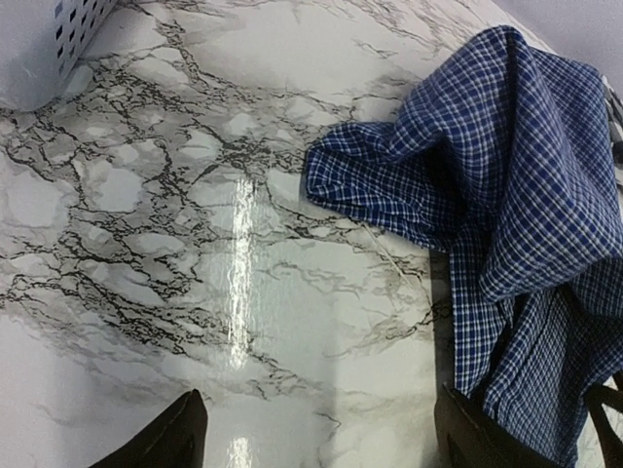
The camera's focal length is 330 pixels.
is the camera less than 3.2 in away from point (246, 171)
no

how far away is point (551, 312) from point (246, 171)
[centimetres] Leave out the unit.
22.1

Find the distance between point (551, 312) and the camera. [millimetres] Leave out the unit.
190

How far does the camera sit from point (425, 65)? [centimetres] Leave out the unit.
22.2

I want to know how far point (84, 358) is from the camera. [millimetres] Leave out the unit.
110

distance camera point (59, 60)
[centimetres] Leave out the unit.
9.8

